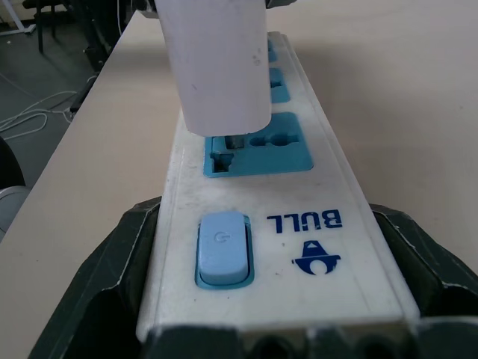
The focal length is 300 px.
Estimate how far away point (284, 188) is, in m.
0.080
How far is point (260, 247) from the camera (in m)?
0.069
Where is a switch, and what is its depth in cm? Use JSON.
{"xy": [222, 246], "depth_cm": 6.7}
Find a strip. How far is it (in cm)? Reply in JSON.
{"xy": [328, 188], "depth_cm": 7.9}
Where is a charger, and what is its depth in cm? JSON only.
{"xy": [220, 59], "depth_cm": 6.5}
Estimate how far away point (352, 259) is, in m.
0.064
